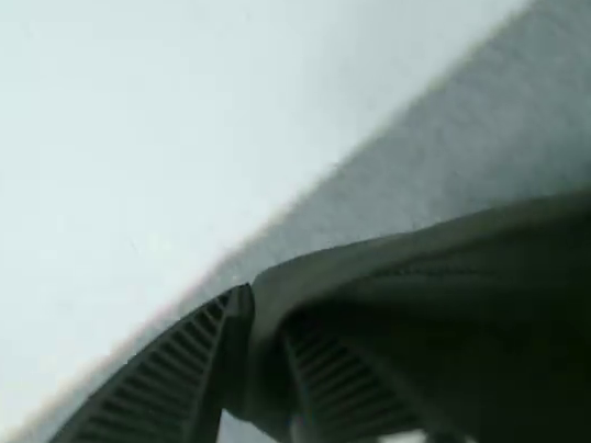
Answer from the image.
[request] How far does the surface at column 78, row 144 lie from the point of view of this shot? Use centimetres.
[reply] 40.7 centimetres
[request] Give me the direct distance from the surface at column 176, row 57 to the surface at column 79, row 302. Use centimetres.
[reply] 24.0 centimetres
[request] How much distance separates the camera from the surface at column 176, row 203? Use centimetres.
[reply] 41.7 centimetres
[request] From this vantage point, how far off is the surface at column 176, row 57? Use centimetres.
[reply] 38.2 centimetres
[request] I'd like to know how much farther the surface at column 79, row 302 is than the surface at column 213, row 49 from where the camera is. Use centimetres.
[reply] 7.6 centimetres
